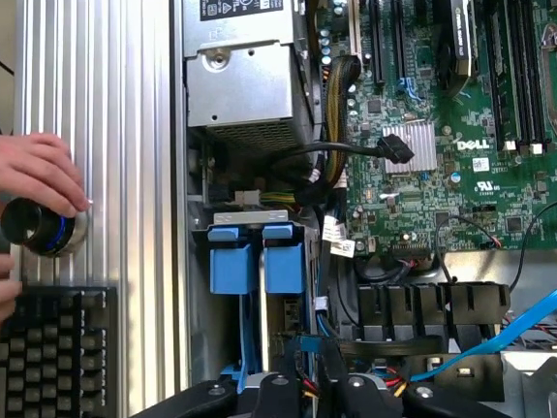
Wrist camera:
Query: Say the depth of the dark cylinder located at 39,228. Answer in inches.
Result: 14.5 inches
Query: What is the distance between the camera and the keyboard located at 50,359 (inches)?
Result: 14.7 inches
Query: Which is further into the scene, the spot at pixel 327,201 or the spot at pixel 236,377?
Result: the spot at pixel 327,201
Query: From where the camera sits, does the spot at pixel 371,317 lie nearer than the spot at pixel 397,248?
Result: yes
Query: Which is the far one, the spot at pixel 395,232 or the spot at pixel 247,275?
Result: the spot at pixel 395,232
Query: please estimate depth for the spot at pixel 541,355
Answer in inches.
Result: 9.6 inches
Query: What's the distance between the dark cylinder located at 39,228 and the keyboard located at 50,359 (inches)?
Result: 5.1 inches
